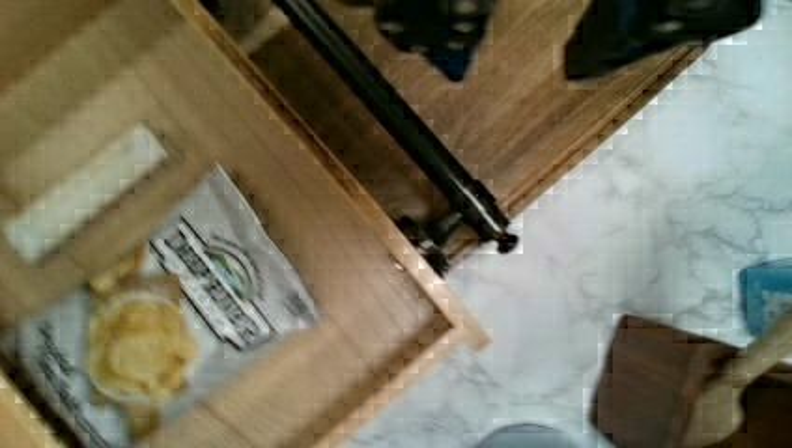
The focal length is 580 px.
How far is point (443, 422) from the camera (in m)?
0.44
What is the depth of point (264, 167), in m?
0.41
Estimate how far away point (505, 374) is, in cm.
44.0
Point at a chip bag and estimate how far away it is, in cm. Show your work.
Pixel: (176, 308)
Edges: (114, 265), (214, 388)
Span in the image = √((214 − 114)² + (388 − 265)²) = 159 px
True span ≈ 10.4 cm
Distance = focal length × true span ÷ span in the image = 580 × 10.4 ÷ 159 = 37.9 cm
